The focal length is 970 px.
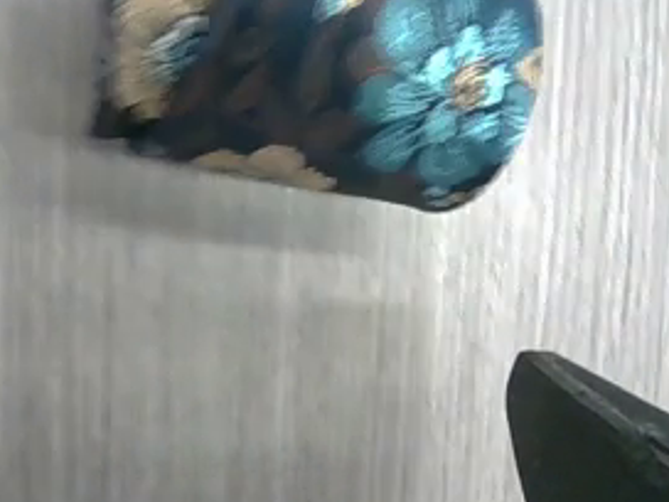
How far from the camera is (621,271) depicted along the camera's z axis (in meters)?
0.19

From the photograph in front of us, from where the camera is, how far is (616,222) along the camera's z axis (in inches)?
7.59

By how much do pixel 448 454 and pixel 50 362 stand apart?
7.8 cm

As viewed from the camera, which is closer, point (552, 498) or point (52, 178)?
point (552, 498)

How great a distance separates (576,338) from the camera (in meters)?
0.19

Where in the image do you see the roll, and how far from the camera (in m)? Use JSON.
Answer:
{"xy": [320, 35], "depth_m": 0.134}

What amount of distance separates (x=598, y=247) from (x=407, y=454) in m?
0.06

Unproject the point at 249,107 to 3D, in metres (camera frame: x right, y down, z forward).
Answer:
(-0.012, -0.021, 0.139)

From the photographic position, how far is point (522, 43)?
5.52 inches

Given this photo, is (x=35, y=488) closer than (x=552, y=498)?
No

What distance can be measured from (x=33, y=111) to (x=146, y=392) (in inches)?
2.17

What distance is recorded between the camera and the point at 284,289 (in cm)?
18.1

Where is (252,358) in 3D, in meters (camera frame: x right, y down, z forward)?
(-0.016, 0.020, 0.181)

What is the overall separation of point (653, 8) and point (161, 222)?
0.336ft

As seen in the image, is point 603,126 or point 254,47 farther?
point 603,126

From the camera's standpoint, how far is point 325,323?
183mm

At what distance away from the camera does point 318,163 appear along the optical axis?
0.14 m

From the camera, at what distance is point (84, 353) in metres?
0.17
